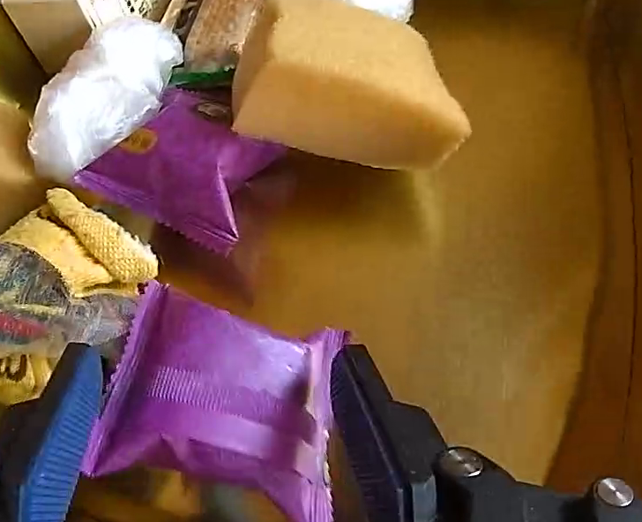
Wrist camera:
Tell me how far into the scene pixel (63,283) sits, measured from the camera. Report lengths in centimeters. 12.4 centimeters from the camera.
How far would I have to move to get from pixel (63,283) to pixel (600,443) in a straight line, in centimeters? Around 15.9 centimeters, point to point.
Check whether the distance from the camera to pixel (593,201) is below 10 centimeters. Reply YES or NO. NO
